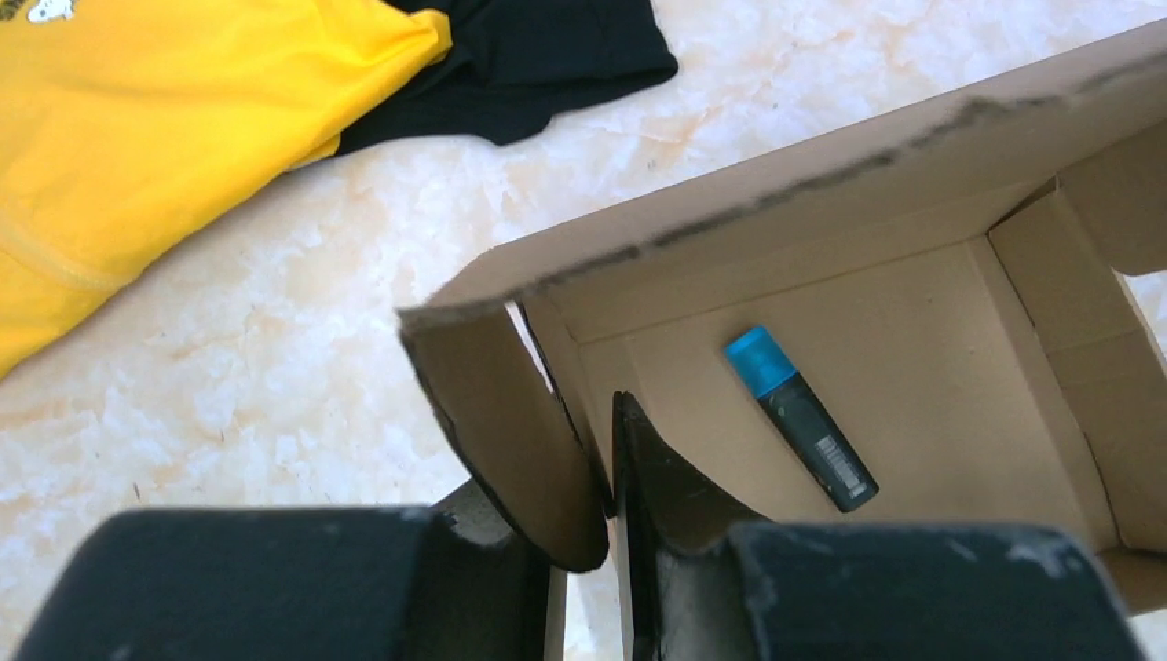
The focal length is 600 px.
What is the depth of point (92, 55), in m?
0.341
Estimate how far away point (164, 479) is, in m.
0.339
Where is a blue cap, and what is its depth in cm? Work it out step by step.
Location: (760, 361)
Endpoints: (741, 336), (777, 386)
Span in pixels = √((777 - 741)² + (386 - 336)²) = 62 px
True span ≈ 3.3 cm
Depth = focal length × true span / span in pixels = 600 × 3.3 / 62 = 31.9 cm
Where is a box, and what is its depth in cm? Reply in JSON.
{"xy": [921, 240], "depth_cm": 31.3}
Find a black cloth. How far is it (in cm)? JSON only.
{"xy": [548, 55], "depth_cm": 37.6}
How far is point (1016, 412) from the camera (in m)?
0.325
